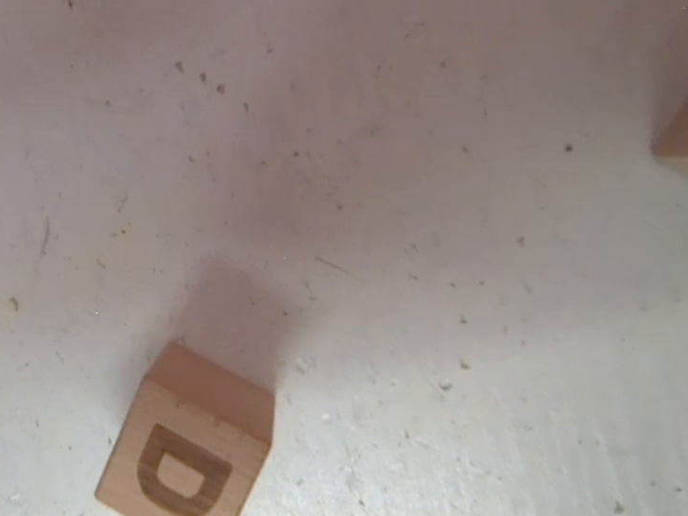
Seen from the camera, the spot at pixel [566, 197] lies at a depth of 167 millimeters.
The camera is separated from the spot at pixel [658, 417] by 173 millimeters.
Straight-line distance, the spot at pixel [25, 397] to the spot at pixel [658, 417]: 157 millimeters.
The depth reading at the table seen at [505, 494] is 173 millimeters.
